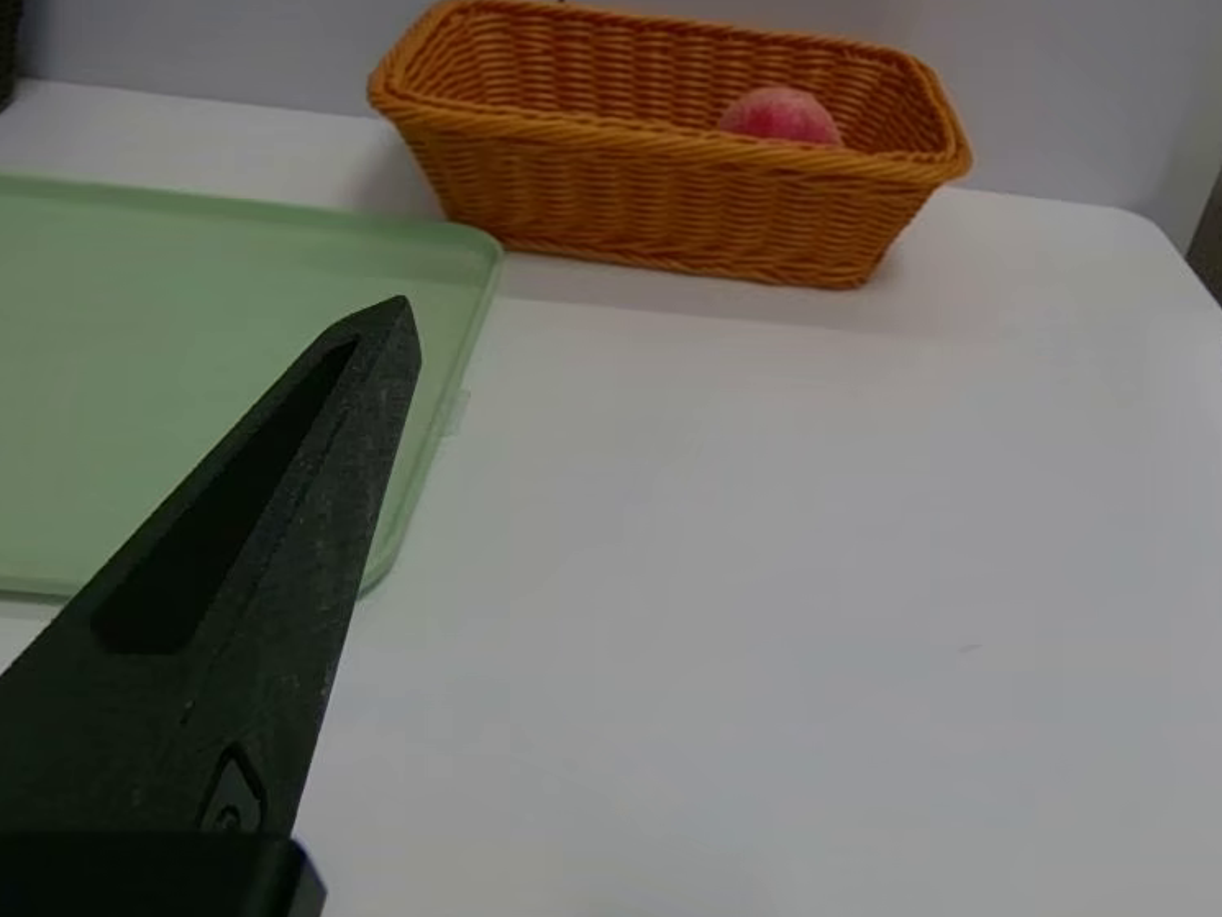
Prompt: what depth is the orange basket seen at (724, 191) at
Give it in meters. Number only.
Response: 0.510

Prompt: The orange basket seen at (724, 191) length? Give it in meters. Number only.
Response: 0.265

